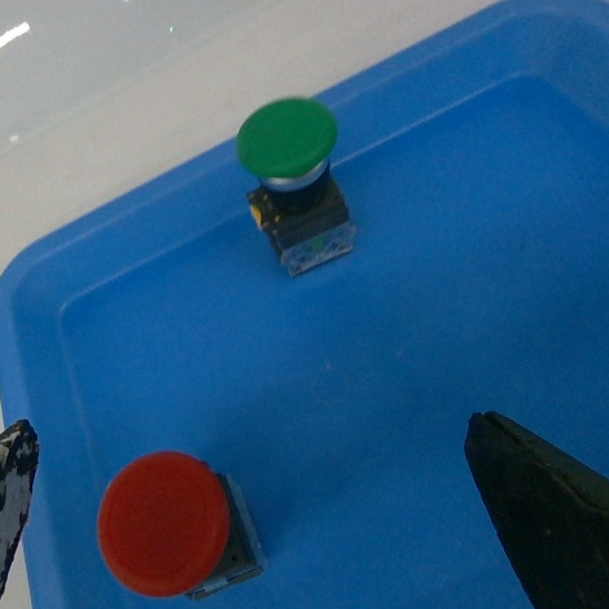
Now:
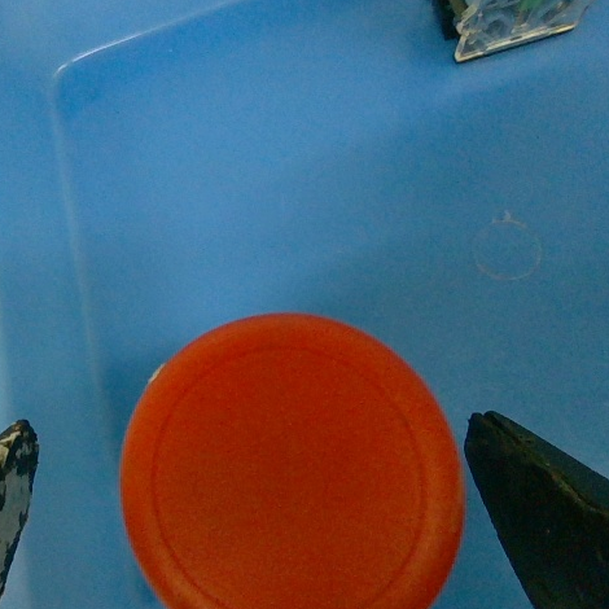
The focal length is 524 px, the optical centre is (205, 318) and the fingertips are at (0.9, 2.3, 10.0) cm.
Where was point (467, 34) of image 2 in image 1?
[289, 264]
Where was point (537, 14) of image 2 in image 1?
[325, 248]
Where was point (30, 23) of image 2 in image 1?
[44, 284]
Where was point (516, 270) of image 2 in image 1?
[337, 396]
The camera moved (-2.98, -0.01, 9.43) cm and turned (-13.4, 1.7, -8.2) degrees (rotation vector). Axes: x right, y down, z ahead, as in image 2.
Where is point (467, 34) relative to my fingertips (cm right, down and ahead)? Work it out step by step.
Match in image 1: (289, 264)
Lens distortion: small
Corrected for the turn = (289, 264) rotated by (13.4, -1.7, 8.2) degrees = (293, 148)
Parallax in x = 293 - 467 = -174 px
Pixels from centre = 293 - 205 = 88 px
Depth = (focal length · move right - pixels from centre · move ahead) / parallax = (524 · (-2.98) - 88 · 9.43) / (-174) = (-1561.52 - 829.84) / (-174) = -2391.36 / (-174) = 13.7 cm
Right of the camera ≈ 7.0 cm
Down from the camera ≈ -7.6 cm
Offset = (right, down, depth) - fingertips = (7.0, -7.6, 13.7) - (0.9, 2.3, 10.0) = (6.1, -9.9, 3.7) cm
Would closing now pinch that exact spot? no
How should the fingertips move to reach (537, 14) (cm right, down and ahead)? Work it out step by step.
Match in image 1: (325, 248)
Lens distortion: small
Corrected for the turn = (325, 248) rotated by (13.4, -1.7, 8.2) degrees = (333, 136)
Parallax in x = 333 - 537 = -204 px
Pixels from centre = 333 - 205 = 128 px
Depth = (focal length · move right - pixels from centre · move ahead) / parallax = (524 · (-2.98) - 128 · 9.43) / (-204) = (-1561.52 - 1207.04) / (-204) = -2768.56 / (-204) = 13.6 cm
Right of the camera = (x - centre x) · depth / focal length = (537 - 205) · 13.6 / 524 = 8.6 cm
Down from the camera = (y - centre y) · depth / focal length = (14 - 318) · 13.6 / 524 = -7.9 cm
Offset = (right, down, depth) - fingertips = (8.6, -7.9, 13.6) - (0.9, 2.3, 10.0) = (7.7, -10.2, 3.6) cm
Would closing now pinch that exact spot? no
